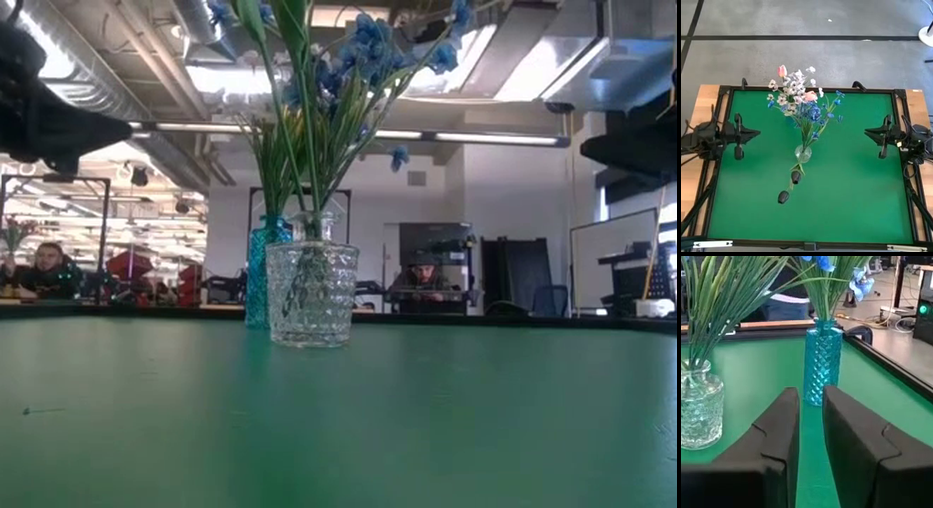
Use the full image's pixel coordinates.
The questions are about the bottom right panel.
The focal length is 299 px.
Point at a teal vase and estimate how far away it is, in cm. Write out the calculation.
Position in the image: (822, 362)
Edges: (819, 407), (825, 321)
Size in the image = √((825 − 819)² + (407 − 321)²) = 86 px
True size ≈ 13.0 cm
Distance = focal length × true size ÷ size in the image = 299 × 13.0 ÷ 86 = 45.2 cm
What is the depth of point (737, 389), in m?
0.506
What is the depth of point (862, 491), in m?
0.068
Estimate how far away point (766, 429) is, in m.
0.071
